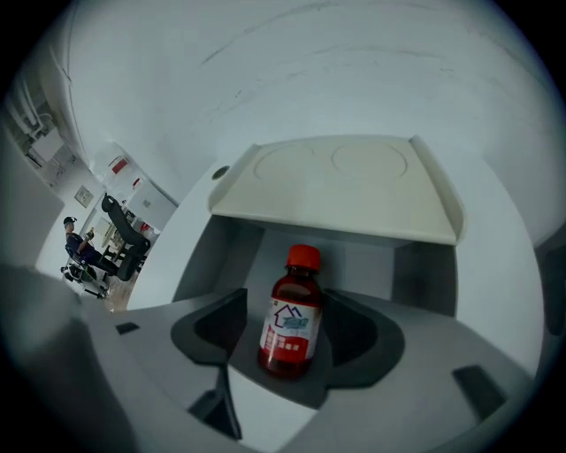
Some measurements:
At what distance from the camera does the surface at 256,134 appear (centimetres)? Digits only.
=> 34.3
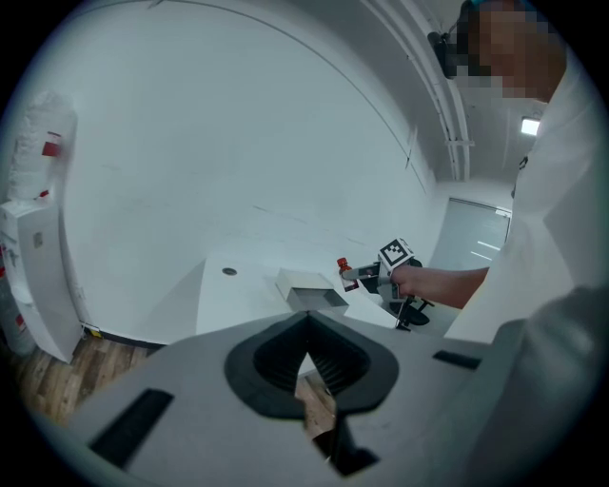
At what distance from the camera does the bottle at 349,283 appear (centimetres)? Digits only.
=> 39.9
